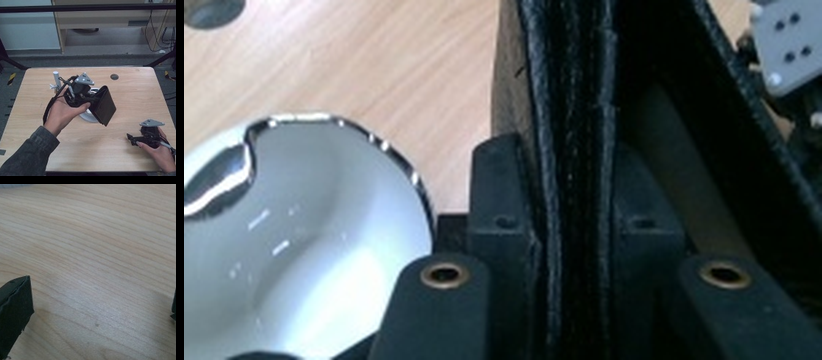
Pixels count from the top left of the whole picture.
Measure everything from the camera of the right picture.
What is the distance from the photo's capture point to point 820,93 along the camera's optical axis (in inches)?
11.09

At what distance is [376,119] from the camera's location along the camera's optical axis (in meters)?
0.393

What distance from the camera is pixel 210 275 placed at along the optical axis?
27.8 centimetres

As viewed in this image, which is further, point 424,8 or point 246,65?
point 424,8

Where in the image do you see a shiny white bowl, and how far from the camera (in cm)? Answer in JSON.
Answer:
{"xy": [274, 231], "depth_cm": 31.4}

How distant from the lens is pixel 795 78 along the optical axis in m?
0.272

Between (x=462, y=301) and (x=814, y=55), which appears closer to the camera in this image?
(x=462, y=301)

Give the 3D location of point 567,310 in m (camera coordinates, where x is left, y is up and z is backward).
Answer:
(-0.009, -0.018, -0.082)

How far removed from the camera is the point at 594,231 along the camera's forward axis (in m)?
0.081

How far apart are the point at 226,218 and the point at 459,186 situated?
5.59 inches

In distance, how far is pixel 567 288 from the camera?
0.082 meters

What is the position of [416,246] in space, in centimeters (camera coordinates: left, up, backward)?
(4.3, -3.3, -29.2)

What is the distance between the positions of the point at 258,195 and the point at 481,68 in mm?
190

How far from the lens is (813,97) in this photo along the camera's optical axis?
0.930ft

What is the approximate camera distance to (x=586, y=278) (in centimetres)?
8.1

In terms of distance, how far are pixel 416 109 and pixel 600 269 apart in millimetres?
332

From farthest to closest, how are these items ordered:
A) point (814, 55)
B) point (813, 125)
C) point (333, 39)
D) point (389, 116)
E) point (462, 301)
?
point (333, 39) → point (389, 116) → point (813, 125) → point (814, 55) → point (462, 301)
